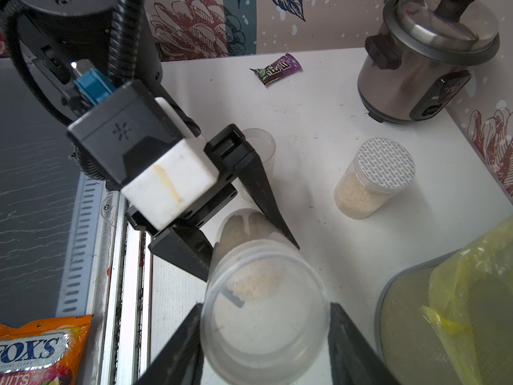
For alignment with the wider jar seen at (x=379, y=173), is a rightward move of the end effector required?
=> Yes.
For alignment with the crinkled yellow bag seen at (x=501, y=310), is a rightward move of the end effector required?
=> Yes.
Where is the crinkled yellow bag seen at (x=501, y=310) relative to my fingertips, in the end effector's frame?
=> 16.9 centimeters to the right; 5.5 centimeters down; 4.3 centimeters forward.
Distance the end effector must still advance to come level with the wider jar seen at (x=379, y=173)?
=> 22.7 centimeters.
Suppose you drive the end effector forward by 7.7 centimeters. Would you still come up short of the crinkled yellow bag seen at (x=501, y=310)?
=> No.
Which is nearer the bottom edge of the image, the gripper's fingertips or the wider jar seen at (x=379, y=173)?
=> The gripper's fingertips.
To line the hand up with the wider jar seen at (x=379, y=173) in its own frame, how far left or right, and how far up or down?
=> 15.8 centimeters to the right; 3.0 centimeters down.
